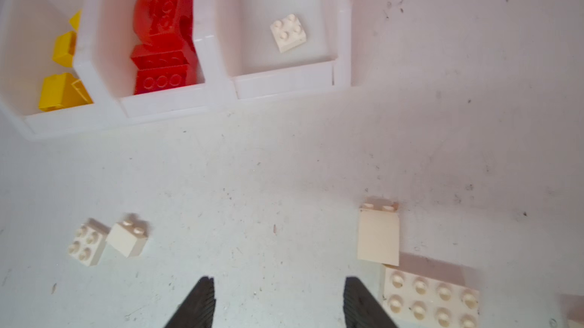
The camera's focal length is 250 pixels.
In this image, how far are the gripper's fingertips from the single white brick seen at (288, 31) in meters? 0.251 m
What's the camera depth reading for the white eight-stud brick seen at (431, 299) in meters? 0.188 m
Say the move that gets the fingers lined up with the white eight-stud brick seen at (431, 299). Measure in meters. right by 0.118 m; down by 0.092 m
